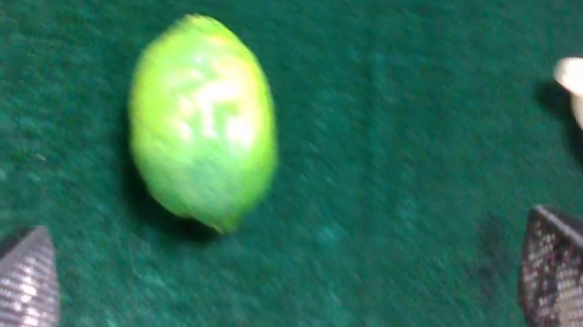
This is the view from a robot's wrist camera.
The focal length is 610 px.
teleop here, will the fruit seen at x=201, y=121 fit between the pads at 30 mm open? no
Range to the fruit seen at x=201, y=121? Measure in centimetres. 22.8 cm
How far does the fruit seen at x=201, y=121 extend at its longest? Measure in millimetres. 84 mm
